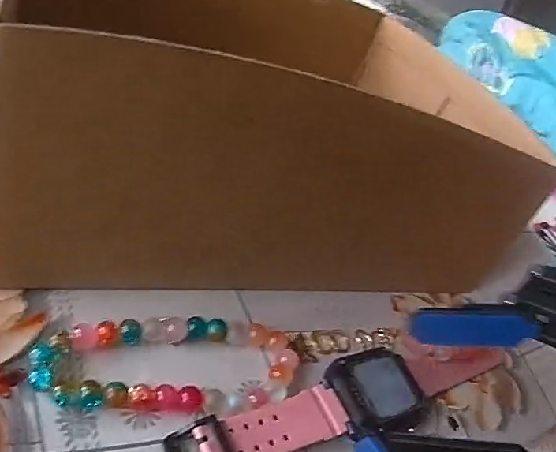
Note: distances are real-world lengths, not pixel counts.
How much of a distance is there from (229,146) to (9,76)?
0.246ft

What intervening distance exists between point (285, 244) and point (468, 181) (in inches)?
3.86

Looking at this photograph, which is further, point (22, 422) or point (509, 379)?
point (509, 379)

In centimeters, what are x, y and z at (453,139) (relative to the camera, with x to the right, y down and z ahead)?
(7.7, -3.9, 20.1)

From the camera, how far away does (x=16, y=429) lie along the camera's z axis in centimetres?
13.3

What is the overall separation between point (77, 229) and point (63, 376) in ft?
0.18

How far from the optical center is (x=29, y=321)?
0.547 ft

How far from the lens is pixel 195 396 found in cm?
16.6

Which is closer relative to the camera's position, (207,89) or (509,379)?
(207,89)

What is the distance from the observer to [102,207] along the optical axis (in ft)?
0.54

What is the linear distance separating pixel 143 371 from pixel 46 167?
0.09 m

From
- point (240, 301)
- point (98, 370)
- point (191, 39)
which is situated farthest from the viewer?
point (191, 39)

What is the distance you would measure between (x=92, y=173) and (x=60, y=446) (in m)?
0.09

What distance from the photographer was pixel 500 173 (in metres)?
0.23

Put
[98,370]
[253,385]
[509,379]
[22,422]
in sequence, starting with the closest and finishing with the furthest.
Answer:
[22,422]
[98,370]
[253,385]
[509,379]

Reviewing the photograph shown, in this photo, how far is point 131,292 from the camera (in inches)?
7.87

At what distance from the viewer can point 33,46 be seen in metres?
0.12

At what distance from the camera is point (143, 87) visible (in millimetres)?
137

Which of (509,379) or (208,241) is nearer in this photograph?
(208,241)

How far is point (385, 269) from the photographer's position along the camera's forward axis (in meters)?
0.26

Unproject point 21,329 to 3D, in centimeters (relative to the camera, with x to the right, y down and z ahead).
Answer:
(-9.7, 3.8, 16.2)

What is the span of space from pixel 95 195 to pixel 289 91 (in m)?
0.07

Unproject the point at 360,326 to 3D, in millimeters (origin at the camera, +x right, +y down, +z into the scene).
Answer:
(44, 50, 245)
